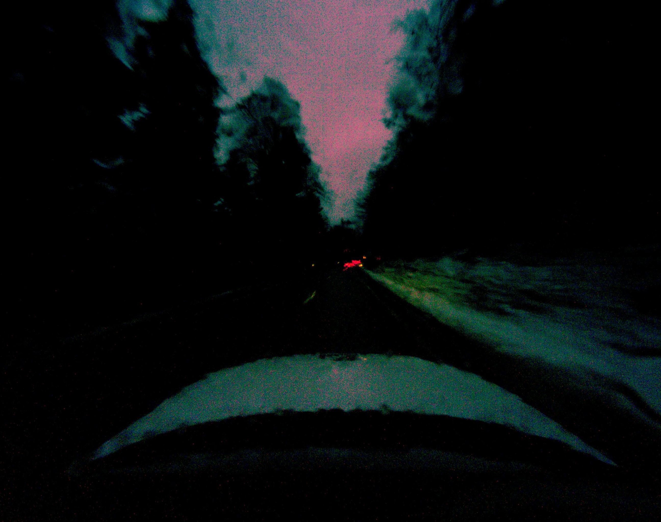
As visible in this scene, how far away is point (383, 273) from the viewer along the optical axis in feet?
70.5

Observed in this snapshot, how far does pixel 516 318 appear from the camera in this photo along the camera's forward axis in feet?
17.5

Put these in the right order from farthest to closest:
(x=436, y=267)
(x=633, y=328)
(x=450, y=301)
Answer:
(x=436, y=267) > (x=450, y=301) > (x=633, y=328)

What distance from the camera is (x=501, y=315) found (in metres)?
5.82

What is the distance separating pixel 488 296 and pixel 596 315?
276 centimetres

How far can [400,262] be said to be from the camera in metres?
18.9

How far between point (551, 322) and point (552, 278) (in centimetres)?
164

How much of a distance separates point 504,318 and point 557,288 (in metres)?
1.22

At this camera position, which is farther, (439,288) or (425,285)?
(425,285)

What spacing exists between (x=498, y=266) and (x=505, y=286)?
1242mm

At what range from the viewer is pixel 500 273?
7.62 metres

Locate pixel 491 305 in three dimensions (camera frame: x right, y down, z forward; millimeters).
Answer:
(4110, 1201, 6494)

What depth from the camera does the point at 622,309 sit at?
4.04m

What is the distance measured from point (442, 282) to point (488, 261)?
2.01m

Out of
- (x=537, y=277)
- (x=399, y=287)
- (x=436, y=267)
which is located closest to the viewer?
(x=537, y=277)

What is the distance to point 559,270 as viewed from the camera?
5.77 meters

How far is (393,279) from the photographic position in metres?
16.6

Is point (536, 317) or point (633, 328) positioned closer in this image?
point (633, 328)

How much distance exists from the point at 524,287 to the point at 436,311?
2.18m

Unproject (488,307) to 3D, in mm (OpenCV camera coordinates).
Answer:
(4109, 1251, 6617)

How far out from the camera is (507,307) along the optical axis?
6.00 meters

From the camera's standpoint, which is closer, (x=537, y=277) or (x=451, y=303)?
(x=537, y=277)

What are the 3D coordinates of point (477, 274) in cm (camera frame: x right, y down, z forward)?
(477, 51, 832)
